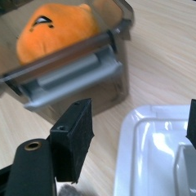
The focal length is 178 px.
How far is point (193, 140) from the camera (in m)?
0.097
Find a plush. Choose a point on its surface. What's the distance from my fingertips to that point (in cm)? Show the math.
Where the fingertips would meet: at (137, 108), depth ~ 11.2 cm
Plush: at (56, 28), depth ~ 22.5 cm
Ahead = object depth - fingertip depth = 22.5 - 11.2 = 11.3 cm
Right of the fingertips ~ -9.3 cm
Down from the fingertips ~ -9.6 cm
Distance = sqrt(ahead**2 + right**2 + down**2) = sqrt(11.3**2 + (-9.3)**2 + (-9.6)**2) = 17.5 cm
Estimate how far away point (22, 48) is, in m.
0.231
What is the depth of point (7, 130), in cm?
27.3
